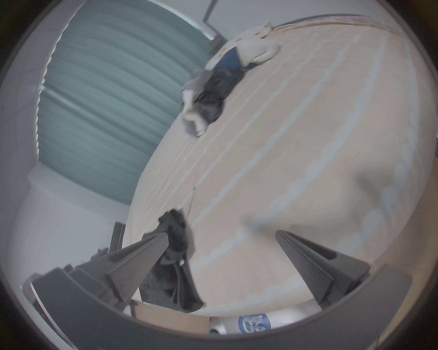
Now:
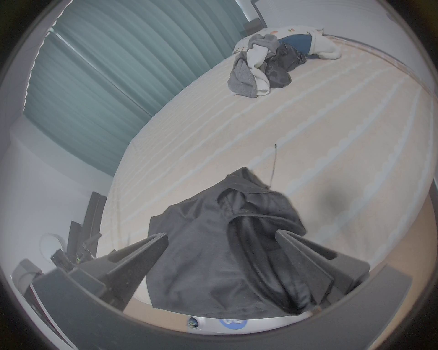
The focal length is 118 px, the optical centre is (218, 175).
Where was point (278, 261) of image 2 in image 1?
[180, 272]
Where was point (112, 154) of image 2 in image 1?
[128, 187]
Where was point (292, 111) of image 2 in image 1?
[211, 150]
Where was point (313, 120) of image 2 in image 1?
[220, 157]
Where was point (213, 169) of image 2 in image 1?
[169, 207]
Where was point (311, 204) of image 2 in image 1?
[201, 237]
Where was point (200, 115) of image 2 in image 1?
[172, 156]
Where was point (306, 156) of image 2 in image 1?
[206, 197]
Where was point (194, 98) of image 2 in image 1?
[174, 136]
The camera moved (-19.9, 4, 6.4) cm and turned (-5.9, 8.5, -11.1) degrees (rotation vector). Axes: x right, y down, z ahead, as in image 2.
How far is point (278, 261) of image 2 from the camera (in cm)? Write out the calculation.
Match in image 1: (180, 272)
Lens distortion: too large to triangulate
Depth ~ 11.2 cm
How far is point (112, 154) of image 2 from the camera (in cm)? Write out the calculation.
Match in image 1: (128, 187)
Lens distortion: too large to triangulate
Depth ~ 162.3 cm
